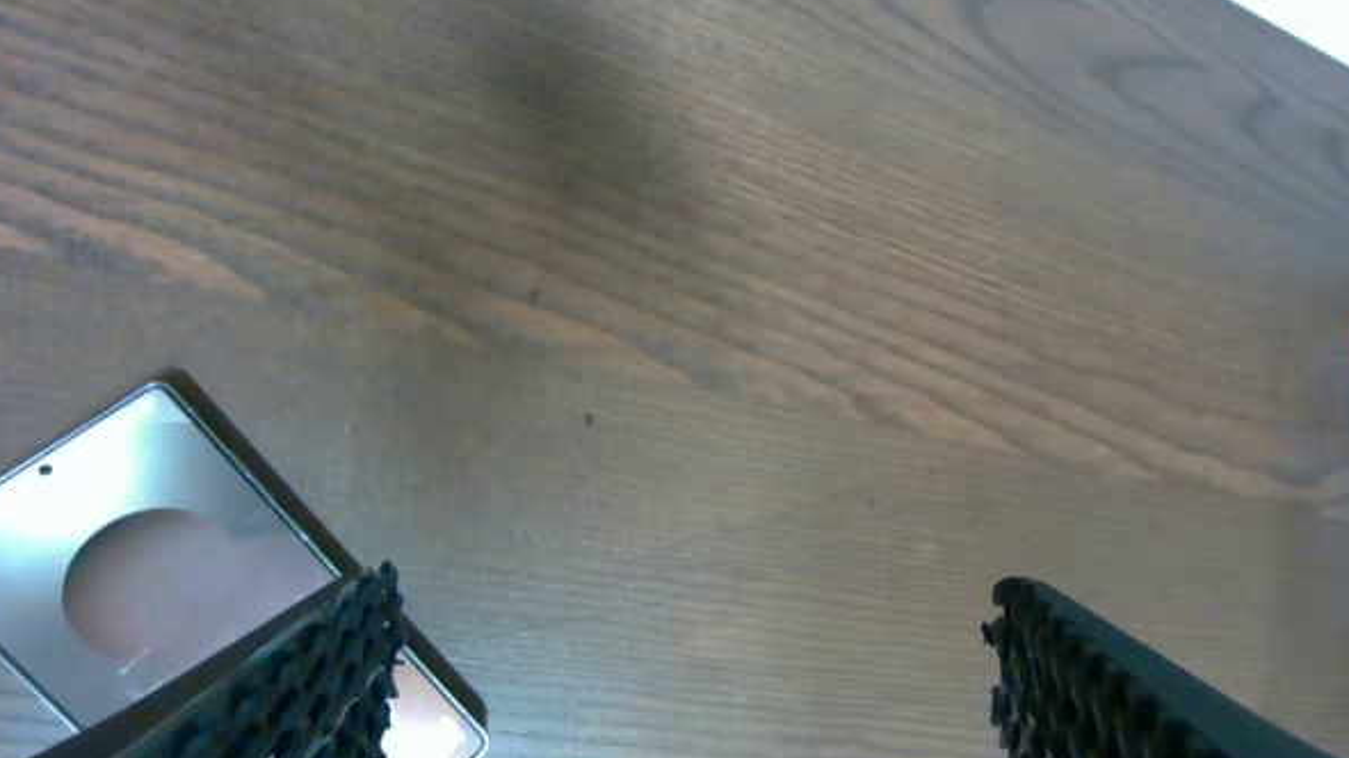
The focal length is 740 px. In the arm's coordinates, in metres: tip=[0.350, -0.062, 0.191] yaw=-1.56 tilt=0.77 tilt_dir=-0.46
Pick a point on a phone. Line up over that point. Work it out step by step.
Phone: at (149, 553)
Going straight down, the gripper lands at: (494, 550)
Offset right in the picture ≈ -0.104 m
Offset up in the picture ≈ -0.001 m
Picture right, in the arm's axes = (cos(yaw), sin(yaw)) = (cos(-1.56), sin(-1.56)) = (0.011, -1.000)
Picture up, in the arm's axes = (-sin(yaw), cos(yaw)) = (1.000, 0.011)
Move = offset right · picture right + offset up · picture up = -0.104 · (0.011, -1.000) + (-0.001) · (1.000, 0.011) = (-0.002, 0.104) m
New position = tip + move = (0.350, -0.062) + (-0.002, 0.104) = (0.348, 0.042) m
Length of the move = √((-0.002)² + 0.104²) = 0.104 m
Already lined up (within 0.02 m)? 0.104 ≥ 0.02, so no
